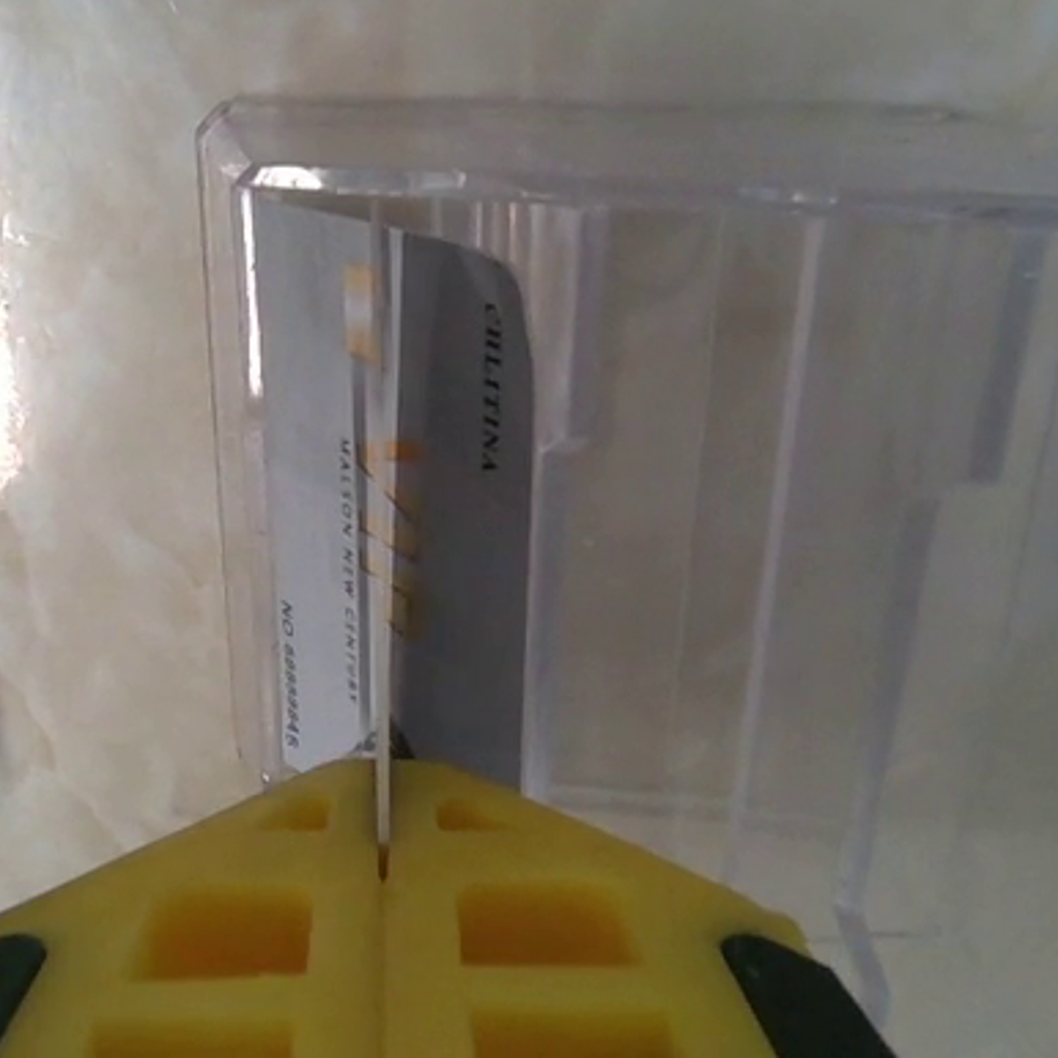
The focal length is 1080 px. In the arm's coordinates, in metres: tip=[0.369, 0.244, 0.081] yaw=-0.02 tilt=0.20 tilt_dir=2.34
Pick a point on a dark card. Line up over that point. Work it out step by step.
Dark card: pixel (470, 568)
Going straight down, the gripper lands at: (417, 679)
Gap right in the image ≈ 0.005 m
Gap up in the image ≈ 0.012 m
Image right, in the arm's axes = (cos(yaw), sin(yaw)) = (cos(-0.02), sin(-0.02)) = (1.000, -0.020)
Image up, in the arm's axes = (-sin(yaw), cos(yaw)) = (0.020, 1.000)
Move = gap right * image right + gap up * image up = 0.005 * (1.000, -0.020) + 0.012 * (0.020, 1.000) = (0.005, 0.012) m
Target = tip + move = (0.369, 0.244) + (0.005, 0.012) = (0.374, 0.256) m
Distance to move = sqrt(0.005^2 + 0.012^2) = 0.013 m
Lined up before moving (within 0.02 m)? 0.013 < 0.02, so yes
